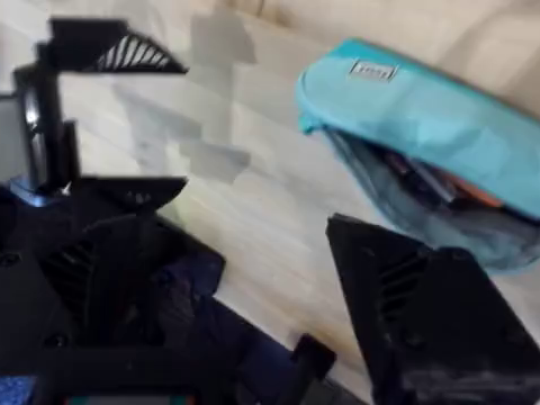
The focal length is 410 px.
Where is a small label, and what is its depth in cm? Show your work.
Position in the image: (372, 71)
Endpoints: (352, 67), (394, 74)
Size in pixels = √((394 - 352)² + (74 - 67)²) = 43 px
True size ≈ 3.3 cm
Distance from the camera = focal length · true size / size in pixels = 410 · 3.3 / 43 = 31.5 cm
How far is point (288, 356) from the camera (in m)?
0.526
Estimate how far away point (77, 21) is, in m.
0.290
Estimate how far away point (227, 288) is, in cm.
55.3
